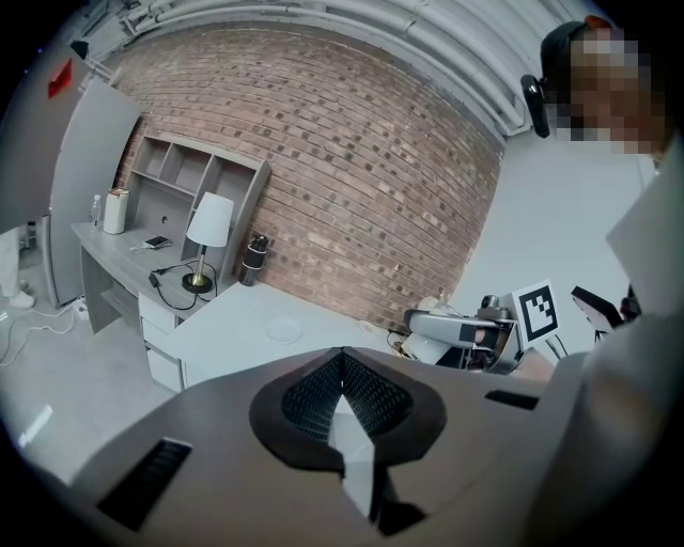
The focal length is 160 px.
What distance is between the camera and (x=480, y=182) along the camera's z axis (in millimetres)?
863

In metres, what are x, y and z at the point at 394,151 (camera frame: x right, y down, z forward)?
(0.313, -0.666, 0.765)

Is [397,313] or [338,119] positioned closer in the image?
[338,119]

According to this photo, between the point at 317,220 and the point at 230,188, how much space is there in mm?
496

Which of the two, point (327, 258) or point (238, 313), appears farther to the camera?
point (327, 258)

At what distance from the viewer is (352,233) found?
2.779 feet

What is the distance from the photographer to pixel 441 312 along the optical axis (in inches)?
6.80

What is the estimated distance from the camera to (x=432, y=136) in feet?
2.489

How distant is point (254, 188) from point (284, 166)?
0.208 meters

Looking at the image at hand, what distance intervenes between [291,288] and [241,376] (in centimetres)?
84.5

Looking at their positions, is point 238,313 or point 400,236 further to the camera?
point 400,236

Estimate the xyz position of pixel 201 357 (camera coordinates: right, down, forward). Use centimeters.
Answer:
(-35.1, 22.5, 30.6)

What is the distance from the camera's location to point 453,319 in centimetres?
15.1

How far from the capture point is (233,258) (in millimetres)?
741

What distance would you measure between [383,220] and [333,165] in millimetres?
395

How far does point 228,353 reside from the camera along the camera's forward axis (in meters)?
0.367

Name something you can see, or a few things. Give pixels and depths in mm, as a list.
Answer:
- dish [285, 328]: 591 mm

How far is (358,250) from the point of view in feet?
2.867
